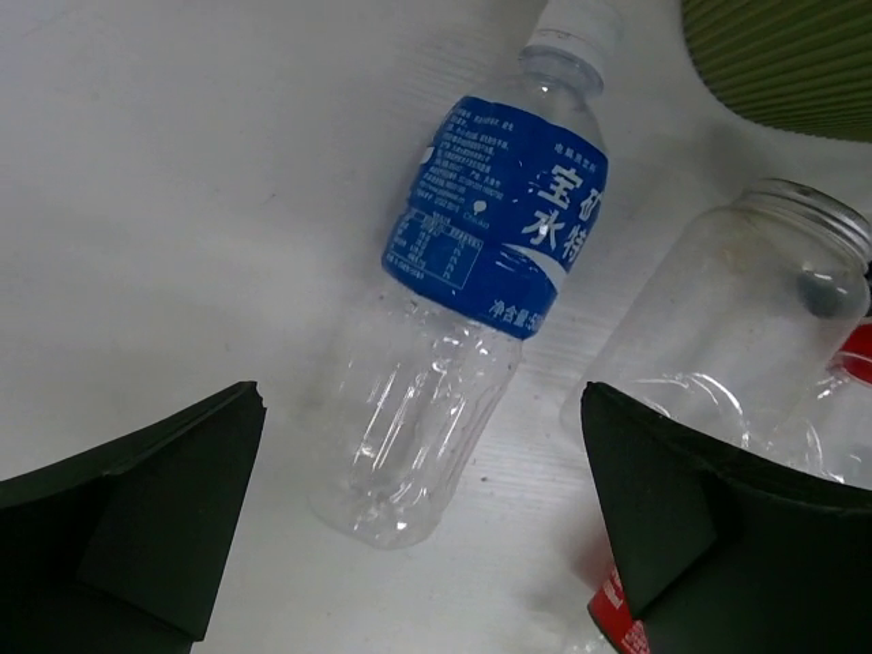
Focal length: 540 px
Moving from the blue label near [492, 230] to the red label near [624, 632], does the horizontal pixel coordinate increase? yes
If someone who confuses left with right were asked to point at the object on the right here, which would they point at, the blue label near [492, 230] or the red label near [624, 632]? the blue label
